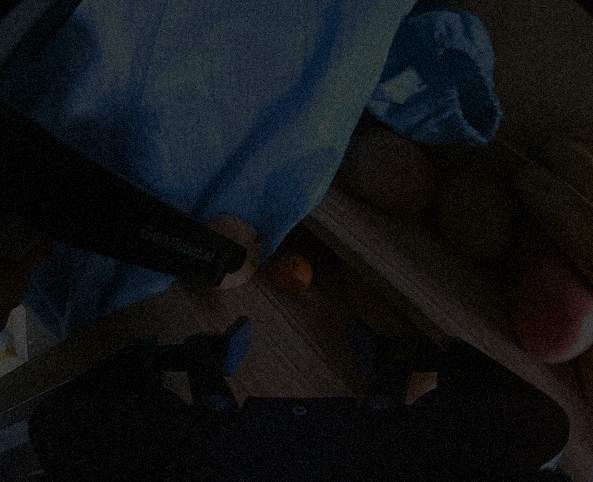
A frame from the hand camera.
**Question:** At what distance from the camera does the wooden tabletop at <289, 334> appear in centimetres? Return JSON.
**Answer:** {"estimate_cm": 17.6}

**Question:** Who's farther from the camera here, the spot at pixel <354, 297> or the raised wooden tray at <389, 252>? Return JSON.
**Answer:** {"estimate": "spot at pixel <354, 297>"}

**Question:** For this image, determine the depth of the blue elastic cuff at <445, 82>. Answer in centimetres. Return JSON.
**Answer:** {"estimate_cm": 11.9}

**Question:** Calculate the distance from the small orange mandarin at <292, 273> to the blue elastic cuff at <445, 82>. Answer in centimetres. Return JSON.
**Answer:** {"estimate_cm": 15.8}

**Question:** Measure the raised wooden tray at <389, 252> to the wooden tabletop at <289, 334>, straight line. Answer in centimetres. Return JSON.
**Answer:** {"estimate_cm": 8.2}

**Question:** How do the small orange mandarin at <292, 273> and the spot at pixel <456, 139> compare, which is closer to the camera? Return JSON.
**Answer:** {"estimate": "spot at pixel <456, 139>"}

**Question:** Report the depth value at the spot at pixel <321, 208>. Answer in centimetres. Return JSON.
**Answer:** {"estimate_cm": 16.6}

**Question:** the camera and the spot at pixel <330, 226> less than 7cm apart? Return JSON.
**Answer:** {"estimate": false}

